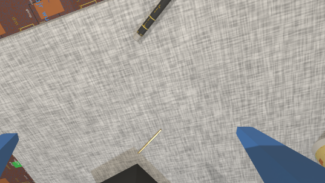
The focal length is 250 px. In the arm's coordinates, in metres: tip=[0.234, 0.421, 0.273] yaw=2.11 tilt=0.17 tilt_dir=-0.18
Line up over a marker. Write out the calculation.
Marker: at (150, 19)
Going straight down, the gripper lands at: (147, 1)
Offset right in the image ~ 0.005 m
Offset up in the image ~ -0.024 m
Image right, in the arm's axes = (cos(yaw), sin(yaw)) = (cos(2.11), sin(2.11)) = (-0.513, 0.858)
Image up, in the arm's axes = (-sin(yaw), cos(yaw)) = (-0.858, -0.513)
Move = offset right * image right + offset up * image up = 0.005 * (-0.513, 0.858) + (-0.024) * (-0.858, -0.513) = (0.018, 0.017) m
Target = tip + move = (0.234, 0.421) + (0.018, 0.017) = (0.252, 0.438) m
Distance to move = sqrt(0.018**2 + 0.017**2) = 0.025 m
Lined up already (within 0.02 m)? 0.025 >= 0.02, so no
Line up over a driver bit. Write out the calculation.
Driver bit: at (149, 141)
Going straight down, the gripper lands at: (147, 1)
Offset right in the image ~ 0.010 m
Offset up in the image ~ -0.268 m
Image right, in the arm's axes = (cos(yaw), sin(yaw)) = (cos(2.11), sin(2.11)) = (-0.513, 0.858)
Image up, in the arm's axes = (-sin(yaw), cos(yaw)) = (-0.858, -0.513)
Move = offset right * image right + offset up * image up = 0.010 * (-0.513, 0.858) + (-0.268) * (-0.858, -0.513) = (0.225, 0.146) m
Target = tip + move = (0.234, 0.421) + (0.225, 0.146) = (0.459, 0.567) m
Distance to move = sqrt(0.225**2 + 0.146**2) = 0.268 m
Lined up already (within 0.02 m)? 0.268 >= 0.02, so no
